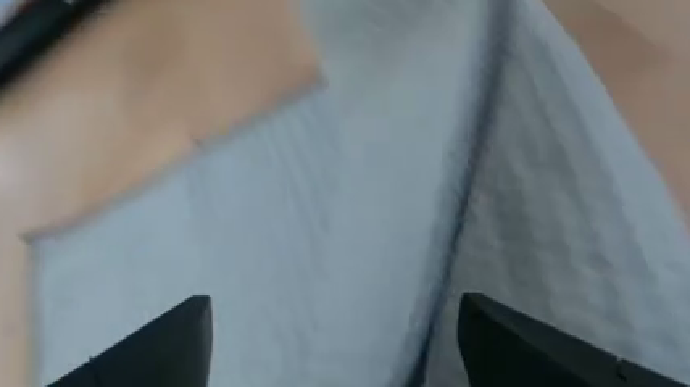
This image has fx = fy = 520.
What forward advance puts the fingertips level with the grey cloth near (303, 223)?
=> ~89 millimetres.
